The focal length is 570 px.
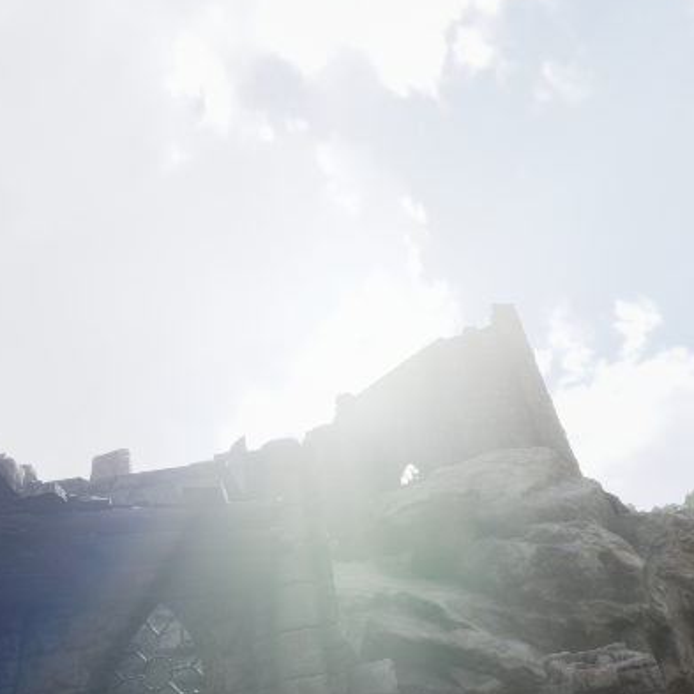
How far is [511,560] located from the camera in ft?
48.5

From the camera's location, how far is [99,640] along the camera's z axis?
885cm

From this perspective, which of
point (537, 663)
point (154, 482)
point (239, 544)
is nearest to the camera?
point (239, 544)

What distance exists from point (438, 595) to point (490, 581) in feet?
8.03

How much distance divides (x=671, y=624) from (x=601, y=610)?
1.91 m

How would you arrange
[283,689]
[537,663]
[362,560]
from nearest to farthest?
1. [283,689]
2. [537,663]
3. [362,560]

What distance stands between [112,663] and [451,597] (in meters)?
7.62

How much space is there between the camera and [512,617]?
13.8 metres

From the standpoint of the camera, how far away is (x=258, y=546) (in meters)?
7.12

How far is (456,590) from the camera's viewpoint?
1447 centimetres

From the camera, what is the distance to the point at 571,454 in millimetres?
26059

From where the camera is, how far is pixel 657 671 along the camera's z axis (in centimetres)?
880

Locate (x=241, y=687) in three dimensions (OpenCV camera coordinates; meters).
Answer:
(-1.55, 5.01, 8.65)

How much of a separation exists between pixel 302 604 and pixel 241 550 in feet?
6.84

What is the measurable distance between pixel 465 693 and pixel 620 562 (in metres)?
5.47

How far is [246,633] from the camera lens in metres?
9.04

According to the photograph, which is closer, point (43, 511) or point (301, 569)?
point (43, 511)

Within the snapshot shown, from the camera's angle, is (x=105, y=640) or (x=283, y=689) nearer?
(x=283, y=689)

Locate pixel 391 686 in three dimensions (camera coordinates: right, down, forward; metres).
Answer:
(0.68, 5.07, 8.76)

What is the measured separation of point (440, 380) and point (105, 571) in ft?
70.4

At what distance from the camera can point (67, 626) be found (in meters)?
8.94

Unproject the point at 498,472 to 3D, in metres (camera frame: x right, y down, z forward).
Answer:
(5.32, 4.30, 19.80)

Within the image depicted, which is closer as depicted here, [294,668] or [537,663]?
[294,668]
